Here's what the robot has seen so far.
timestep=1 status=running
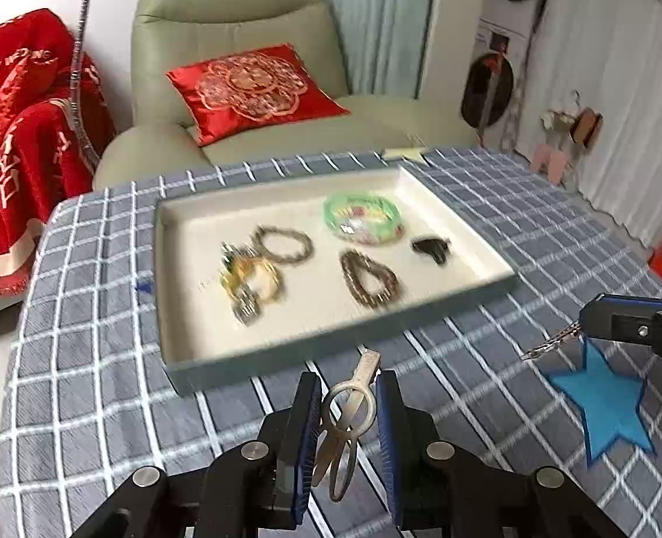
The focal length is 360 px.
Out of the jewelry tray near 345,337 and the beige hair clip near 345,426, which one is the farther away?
jewelry tray
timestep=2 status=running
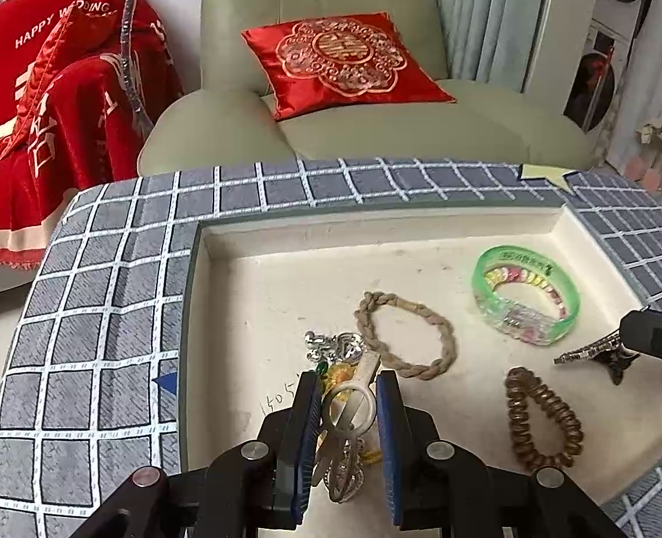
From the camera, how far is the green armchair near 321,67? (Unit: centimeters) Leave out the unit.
69.9
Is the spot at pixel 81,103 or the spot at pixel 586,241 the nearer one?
spot at pixel 586,241
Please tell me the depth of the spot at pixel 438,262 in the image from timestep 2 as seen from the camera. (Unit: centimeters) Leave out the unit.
23.9
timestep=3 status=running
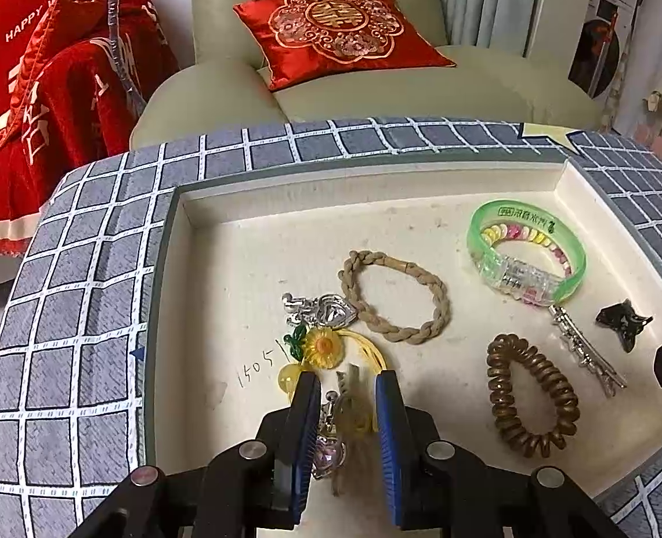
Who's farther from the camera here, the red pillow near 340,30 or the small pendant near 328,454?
red pillow
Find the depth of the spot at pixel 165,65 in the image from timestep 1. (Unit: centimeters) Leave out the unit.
92.4
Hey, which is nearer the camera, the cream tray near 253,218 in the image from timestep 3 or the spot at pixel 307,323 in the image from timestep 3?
spot at pixel 307,323 in the image from timestep 3
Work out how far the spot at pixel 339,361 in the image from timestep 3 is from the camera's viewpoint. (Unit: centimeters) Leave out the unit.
15.7
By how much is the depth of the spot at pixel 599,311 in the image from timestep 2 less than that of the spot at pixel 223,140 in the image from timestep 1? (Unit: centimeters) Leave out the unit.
59.8
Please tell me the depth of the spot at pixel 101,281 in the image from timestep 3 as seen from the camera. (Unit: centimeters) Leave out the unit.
19.7
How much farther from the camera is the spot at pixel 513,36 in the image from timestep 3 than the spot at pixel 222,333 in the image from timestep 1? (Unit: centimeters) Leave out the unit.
59.1
